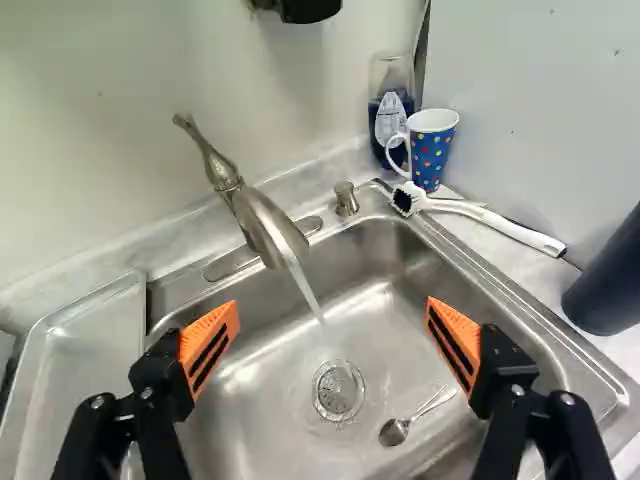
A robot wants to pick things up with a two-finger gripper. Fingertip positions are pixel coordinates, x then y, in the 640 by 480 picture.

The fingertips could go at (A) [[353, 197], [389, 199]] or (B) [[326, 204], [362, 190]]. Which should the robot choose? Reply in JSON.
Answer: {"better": "B", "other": "finger_hits_object"}

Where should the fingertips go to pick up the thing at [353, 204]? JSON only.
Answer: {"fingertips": [[329, 198], [363, 201]]}

